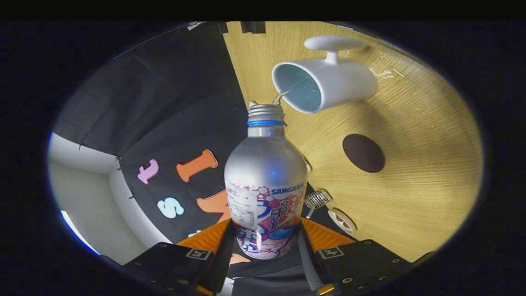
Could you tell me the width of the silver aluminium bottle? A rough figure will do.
0.06 metres
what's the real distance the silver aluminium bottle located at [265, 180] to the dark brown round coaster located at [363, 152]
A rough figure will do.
0.18 metres
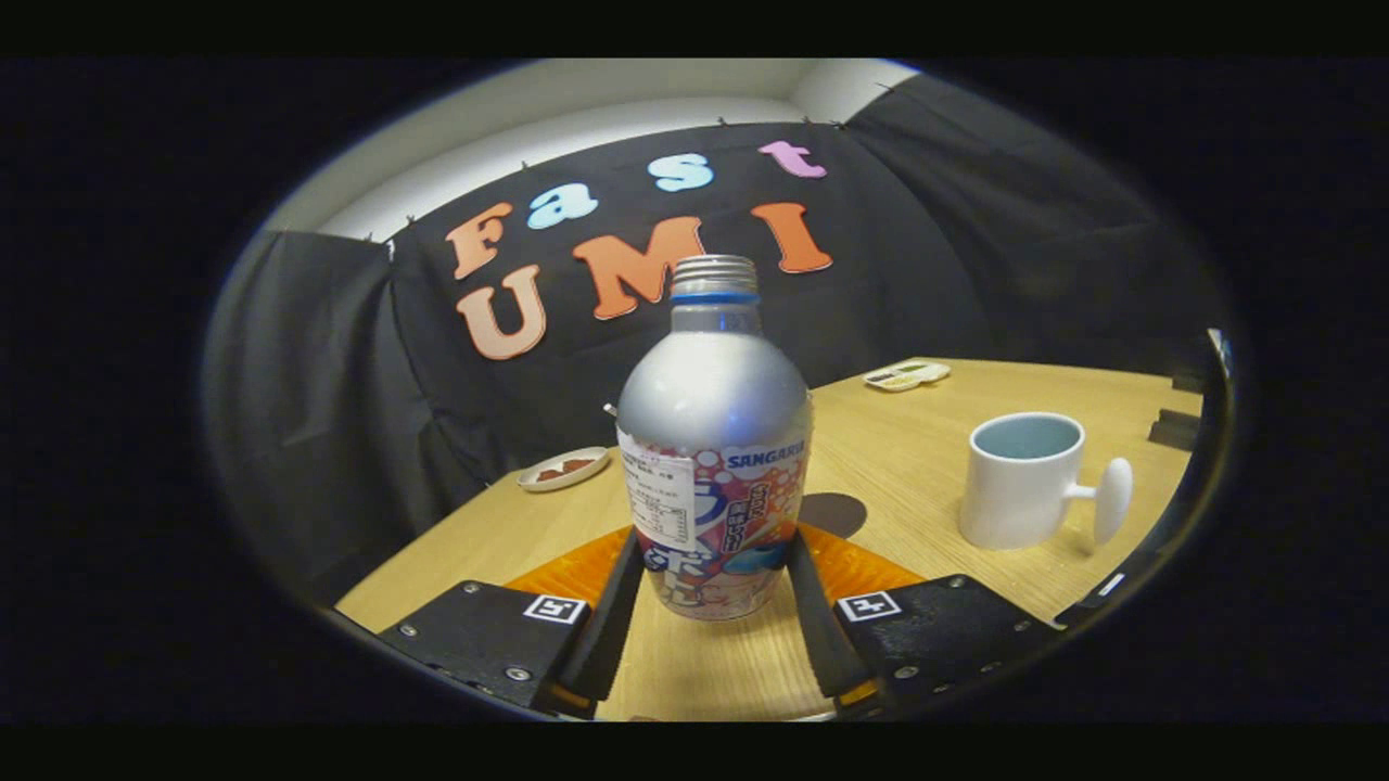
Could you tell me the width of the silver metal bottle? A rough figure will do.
0.06 metres
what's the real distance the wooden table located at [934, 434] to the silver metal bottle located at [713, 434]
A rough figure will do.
0.34 metres
